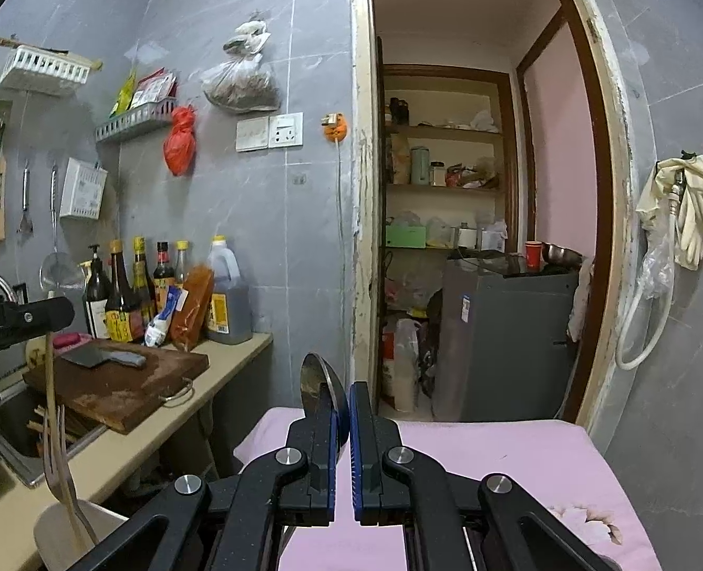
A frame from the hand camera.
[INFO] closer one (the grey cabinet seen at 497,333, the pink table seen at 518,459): pink table
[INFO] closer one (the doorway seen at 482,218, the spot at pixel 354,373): spot at pixel 354,373
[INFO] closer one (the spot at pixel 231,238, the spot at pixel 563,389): spot at pixel 231,238
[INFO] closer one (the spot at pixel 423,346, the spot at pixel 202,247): spot at pixel 202,247
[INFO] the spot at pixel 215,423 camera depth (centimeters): 86.0
